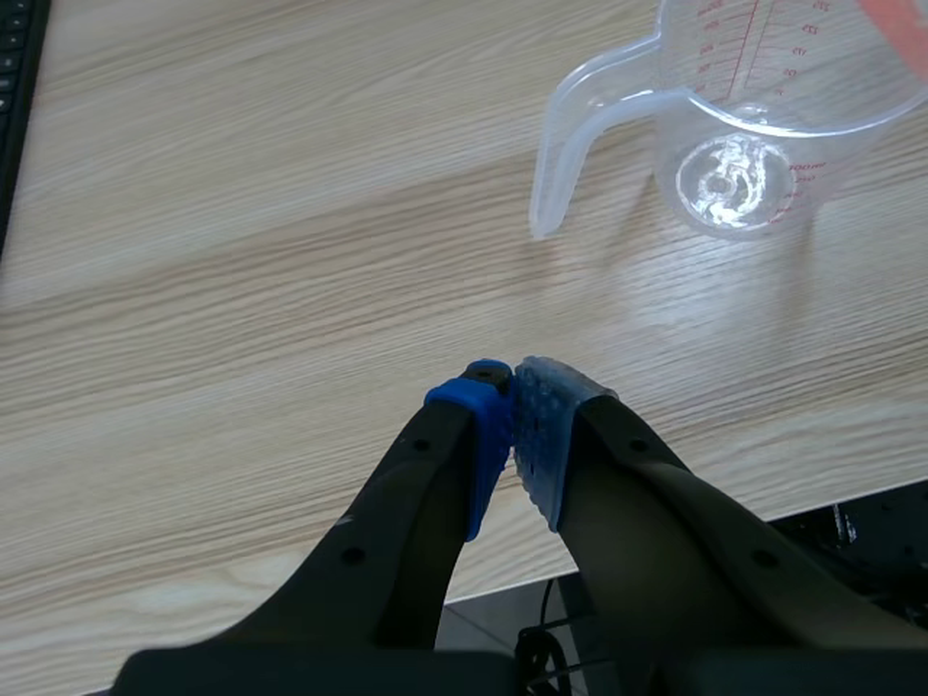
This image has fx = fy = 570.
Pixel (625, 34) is 0mm above the table.
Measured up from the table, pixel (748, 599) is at 166mm.
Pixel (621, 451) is 146mm above the table.
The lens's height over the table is 234mm.
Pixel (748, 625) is 165mm above the table.
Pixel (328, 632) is 176mm above the table.
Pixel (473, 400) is 138mm above the table.
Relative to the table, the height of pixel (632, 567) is 144mm.
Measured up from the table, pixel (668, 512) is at 155mm.
